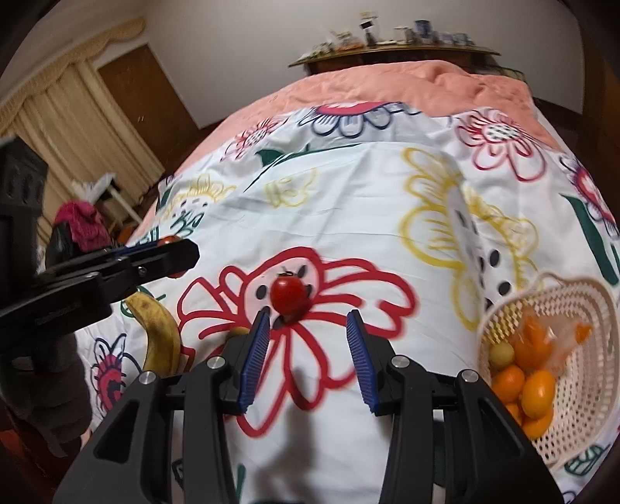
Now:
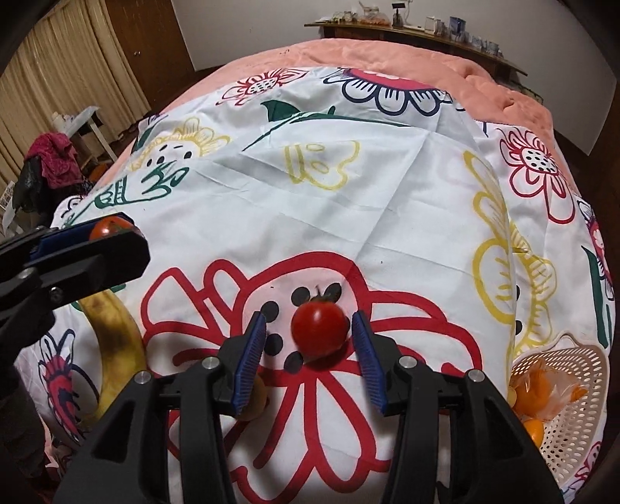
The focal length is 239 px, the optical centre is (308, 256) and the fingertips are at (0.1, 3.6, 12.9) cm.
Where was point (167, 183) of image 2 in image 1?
[190, 225]
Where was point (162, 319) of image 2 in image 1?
[192, 310]
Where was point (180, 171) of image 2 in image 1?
[198, 216]
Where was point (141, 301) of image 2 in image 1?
[177, 302]
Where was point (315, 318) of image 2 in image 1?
[281, 286]
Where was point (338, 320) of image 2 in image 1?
[299, 285]
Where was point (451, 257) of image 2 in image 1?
[382, 227]
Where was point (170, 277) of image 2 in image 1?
[197, 283]
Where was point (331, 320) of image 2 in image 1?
[294, 285]
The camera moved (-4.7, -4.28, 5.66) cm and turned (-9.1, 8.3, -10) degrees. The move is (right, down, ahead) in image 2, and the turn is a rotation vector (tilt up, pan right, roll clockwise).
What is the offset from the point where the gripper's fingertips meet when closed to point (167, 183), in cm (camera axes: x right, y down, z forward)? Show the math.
Match in image 1: (190, 225)
Lens distortion: too large to triangulate
Depth ≈ 19.7 cm
Right of the camera ≈ -13.7 cm
Down from the camera ≈ -7.1 cm
Offset = (right, down, depth) − fingertips = (-13.7, -7.1, 19.7) − (0.1, 3.6, 12.9) = (-13.8, -10.7, 6.8) cm
Would closing now pinch that exact spot? no
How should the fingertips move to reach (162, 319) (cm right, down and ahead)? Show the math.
Match in image 1: (192, 310)
Lens distortion: too large to triangulate
Depth ≈ 13.1 cm
Right of the camera ≈ -9.5 cm
Down from the camera ≈ 4.1 cm
Offset = (right, down, depth) − fingertips = (-9.5, 4.1, 13.1) − (0.1, 3.6, 12.9) = (-9.6, 0.5, 0.2) cm
Would closing now pinch that exact spot? no
